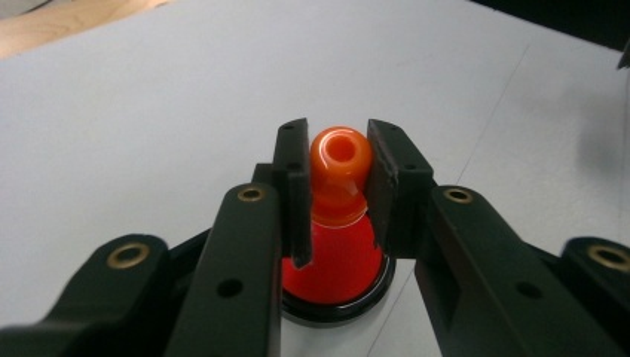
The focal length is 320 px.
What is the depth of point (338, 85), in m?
0.247
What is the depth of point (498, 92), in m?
0.269
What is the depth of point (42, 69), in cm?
21.6
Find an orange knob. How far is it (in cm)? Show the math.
Position in the image: (339, 148)
Edge pixels: (341, 127), (341, 226)
Apparent span = 226 − 127 = 99 px
Real span ≈ 3.2 cm
Distance from the camera = focal length × real span ÷ apparent span = 320 × 3.2 ÷ 99 = 10.3 cm
